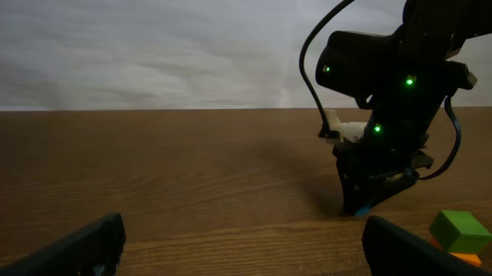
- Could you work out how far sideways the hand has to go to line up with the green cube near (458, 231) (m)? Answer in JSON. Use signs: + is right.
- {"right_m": 0.191}
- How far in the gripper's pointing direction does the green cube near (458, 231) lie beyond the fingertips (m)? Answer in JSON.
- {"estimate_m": 0.095}
